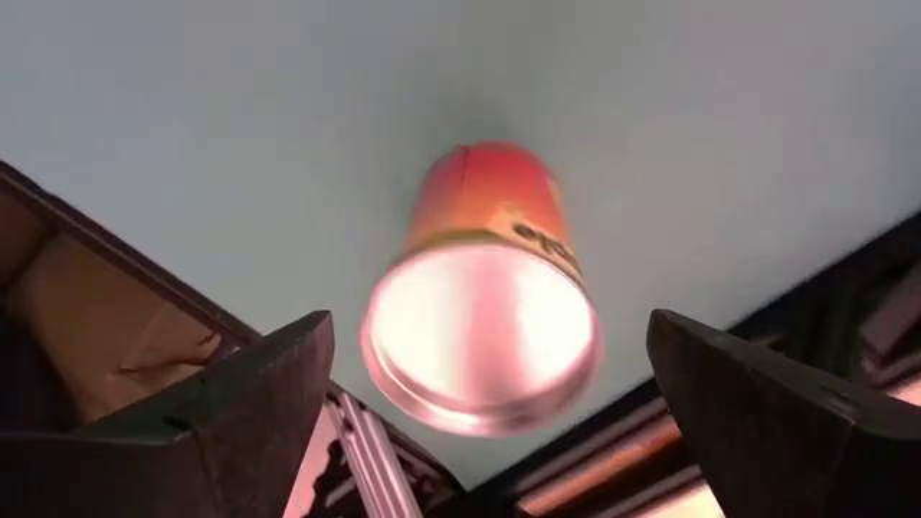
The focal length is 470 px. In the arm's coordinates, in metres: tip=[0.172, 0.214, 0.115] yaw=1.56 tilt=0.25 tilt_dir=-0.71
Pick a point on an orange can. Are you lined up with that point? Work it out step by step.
Orange can: at (490, 288)
Spot straight below the gripper: (511, 275)
Error right in the picture ≈ -0.006 m
Error up in the picture ≈ -0.005 m
Picture right, in the arm's axes = (cos(yaw), sin(yaw)) = (cos(1.56), sin(1.56)) = (0.011, 1.000)
Picture up, in the arm's axes = (-sin(yaw), cos(yaw)) = (-1.000, 0.011)
Move = error right * picture right + error up * picture up = -0.006 * (0.011, 1.000) + (-0.005) * (-1.000, 0.011) = (0.005, -0.006) m
Goal = tip + move = (0.172, 0.214) + (0.005, -0.006) = (0.177, 0.208) m
Length of the move = sqrt(0.005^2 + (-0.006)^2) = 0.008 m
Lined up (within 0.02 m)? 0.008 < 0.02, so yes
